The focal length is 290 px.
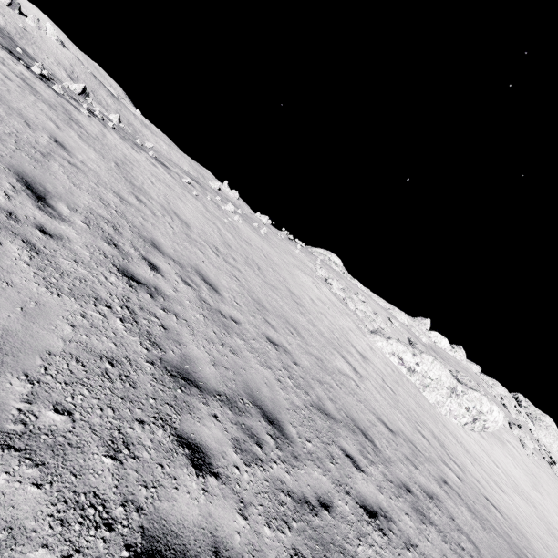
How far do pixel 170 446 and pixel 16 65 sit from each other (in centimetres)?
1711

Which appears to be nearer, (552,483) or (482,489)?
(482,489)

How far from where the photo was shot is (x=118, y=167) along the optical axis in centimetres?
1039

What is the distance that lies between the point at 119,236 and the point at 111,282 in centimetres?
192

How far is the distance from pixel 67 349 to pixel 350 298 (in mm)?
20926

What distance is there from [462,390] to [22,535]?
23.7 metres

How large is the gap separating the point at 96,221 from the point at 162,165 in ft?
42.1

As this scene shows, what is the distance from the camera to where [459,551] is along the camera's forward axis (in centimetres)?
649

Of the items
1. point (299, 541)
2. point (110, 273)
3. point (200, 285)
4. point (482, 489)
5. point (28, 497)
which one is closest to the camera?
point (28, 497)

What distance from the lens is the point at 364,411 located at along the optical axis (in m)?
9.28

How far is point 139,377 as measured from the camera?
3538 millimetres

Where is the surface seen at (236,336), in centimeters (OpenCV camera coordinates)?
(-96, 130, 661)

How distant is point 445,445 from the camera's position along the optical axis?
1416cm

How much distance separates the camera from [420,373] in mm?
19450

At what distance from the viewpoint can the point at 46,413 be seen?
2434 mm

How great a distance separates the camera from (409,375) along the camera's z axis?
19.4 meters

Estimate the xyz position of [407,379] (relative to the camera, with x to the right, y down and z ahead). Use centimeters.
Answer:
(817, 642, 1869)

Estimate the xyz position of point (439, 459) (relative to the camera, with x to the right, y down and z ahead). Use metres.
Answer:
(6.35, 7.14, 11.60)

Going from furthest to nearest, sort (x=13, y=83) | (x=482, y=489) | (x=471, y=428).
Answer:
(x=471, y=428)
(x=482, y=489)
(x=13, y=83)

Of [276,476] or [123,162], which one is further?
[123,162]

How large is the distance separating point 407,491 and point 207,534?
626 centimetres

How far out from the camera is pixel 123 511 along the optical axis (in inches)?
90.1

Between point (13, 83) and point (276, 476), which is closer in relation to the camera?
point (276, 476)
